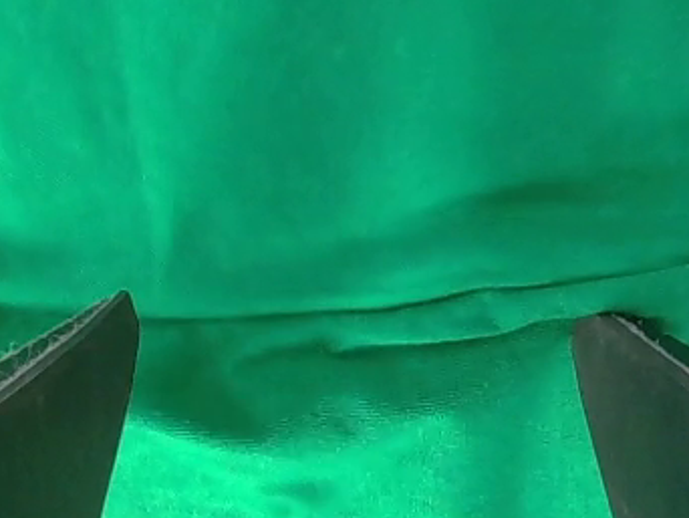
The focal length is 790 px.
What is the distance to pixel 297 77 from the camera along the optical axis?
133 millimetres

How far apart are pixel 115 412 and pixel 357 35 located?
0.253 ft

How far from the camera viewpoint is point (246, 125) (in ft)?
0.457

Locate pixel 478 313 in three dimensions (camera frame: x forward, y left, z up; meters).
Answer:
(0.145, -0.025, -0.010)

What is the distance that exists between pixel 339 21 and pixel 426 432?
8.3 centimetres

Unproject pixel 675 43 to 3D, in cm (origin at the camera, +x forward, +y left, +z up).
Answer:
(11.9, -5.1, 3.3)

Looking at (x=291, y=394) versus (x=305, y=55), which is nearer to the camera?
(x=305, y=55)

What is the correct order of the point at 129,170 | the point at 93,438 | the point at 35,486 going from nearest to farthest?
the point at 35,486, the point at 93,438, the point at 129,170

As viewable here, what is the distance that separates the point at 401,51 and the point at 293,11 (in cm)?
1.9

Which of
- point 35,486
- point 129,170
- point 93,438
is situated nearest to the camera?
point 35,486

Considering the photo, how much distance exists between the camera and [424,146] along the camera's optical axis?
13.3 cm

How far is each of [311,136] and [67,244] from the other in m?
0.059

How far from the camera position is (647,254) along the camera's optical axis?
13.1cm

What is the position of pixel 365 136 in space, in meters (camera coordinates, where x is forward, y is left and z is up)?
(0.135, -0.004, 0.021)

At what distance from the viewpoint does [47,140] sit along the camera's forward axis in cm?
15.2

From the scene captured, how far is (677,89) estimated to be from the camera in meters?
0.121

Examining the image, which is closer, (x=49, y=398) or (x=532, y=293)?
(x=49, y=398)

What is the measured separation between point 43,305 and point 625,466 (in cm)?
12.0

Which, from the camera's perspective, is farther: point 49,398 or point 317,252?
point 317,252

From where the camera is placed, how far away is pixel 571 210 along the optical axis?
131 mm

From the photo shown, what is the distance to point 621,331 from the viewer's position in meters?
0.125

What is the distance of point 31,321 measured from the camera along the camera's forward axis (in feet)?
0.564
